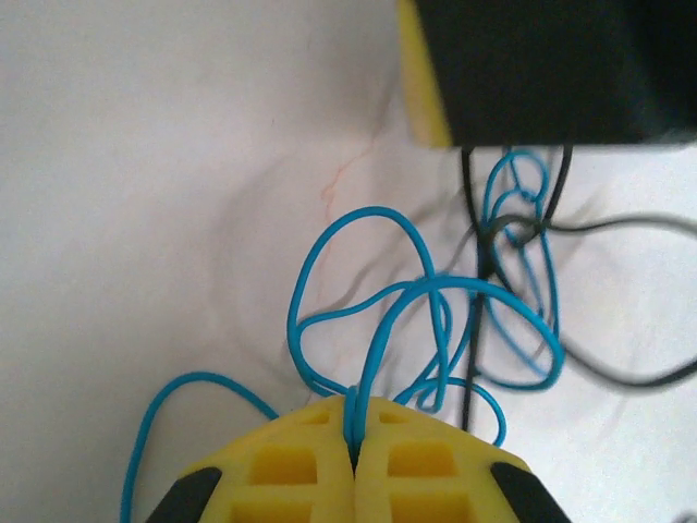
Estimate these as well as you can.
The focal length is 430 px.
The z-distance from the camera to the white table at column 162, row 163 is 9.8cm.
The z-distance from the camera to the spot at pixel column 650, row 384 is 16.5cm.
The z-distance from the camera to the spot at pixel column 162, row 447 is 8.8cm.
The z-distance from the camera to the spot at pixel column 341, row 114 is 12.3cm.
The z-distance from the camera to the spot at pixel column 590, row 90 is 6.1cm.
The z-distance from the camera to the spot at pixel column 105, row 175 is 9.2cm.
